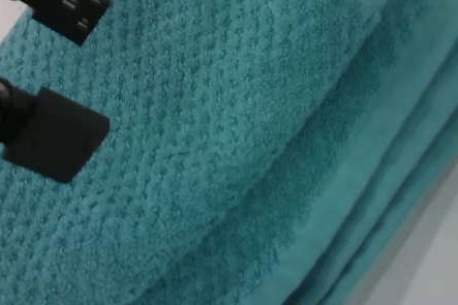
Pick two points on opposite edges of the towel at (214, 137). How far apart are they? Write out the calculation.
Actual size ≈ 13.5 cm
Endpoints: (82, 48), (381, 251)
Apparent size = √((381 − 82)² + (251 − 48)²) = 361 px
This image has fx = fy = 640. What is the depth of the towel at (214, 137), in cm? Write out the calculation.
Depth = focal length × actual size / apparent size = 640 × 13.5 / 361 = 23.9 cm
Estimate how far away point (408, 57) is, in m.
0.238
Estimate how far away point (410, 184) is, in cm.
23.7
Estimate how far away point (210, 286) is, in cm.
24.8
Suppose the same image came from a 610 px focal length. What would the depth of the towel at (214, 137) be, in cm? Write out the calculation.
Depth = focal length × actual size / apparent size = 610 × 13.5 / 361 = 22.8 cm
